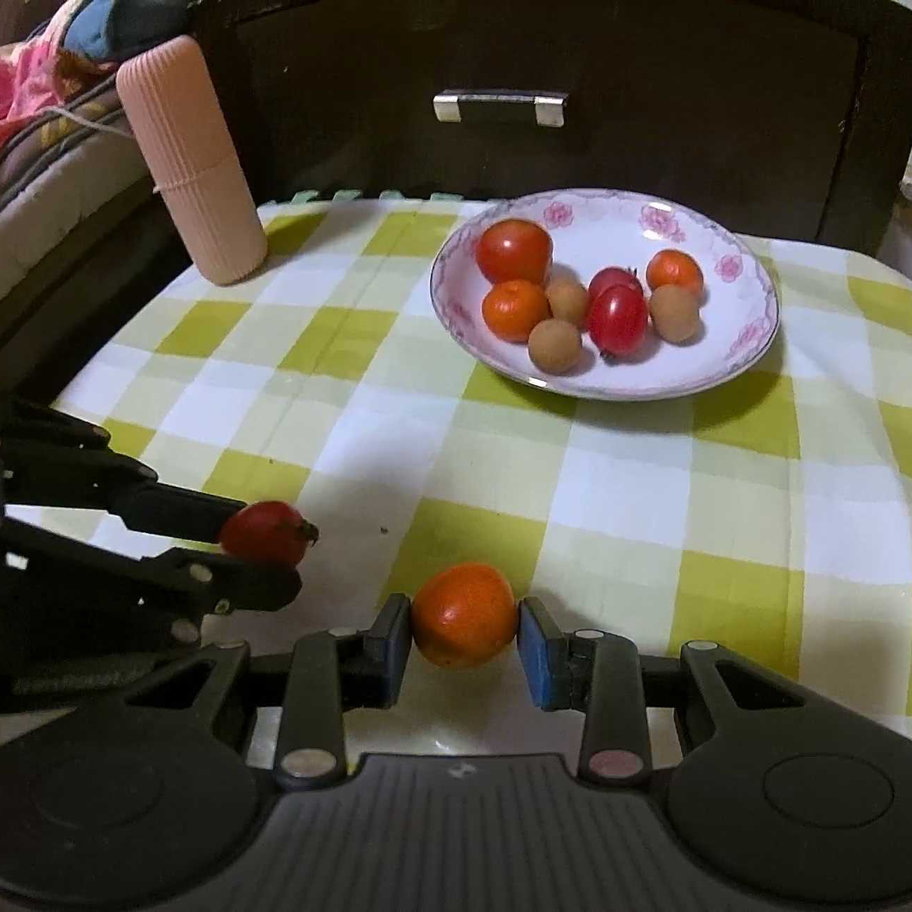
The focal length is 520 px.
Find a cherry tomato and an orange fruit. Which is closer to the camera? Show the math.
Cherry tomato: pixel (513, 248), depth ≈ 24.9 cm
Orange fruit: pixel (462, 615), depth ≈ 13.2 cm
Compare the depths: 13.2 < 24.9
Answer: orange fruit
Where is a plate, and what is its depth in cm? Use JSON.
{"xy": [598, 229], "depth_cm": 29.5}
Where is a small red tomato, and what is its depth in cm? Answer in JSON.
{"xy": [264, 533], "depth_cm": 17.3}
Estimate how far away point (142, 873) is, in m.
0.033
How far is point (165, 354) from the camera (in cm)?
30.3
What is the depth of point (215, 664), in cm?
8.0
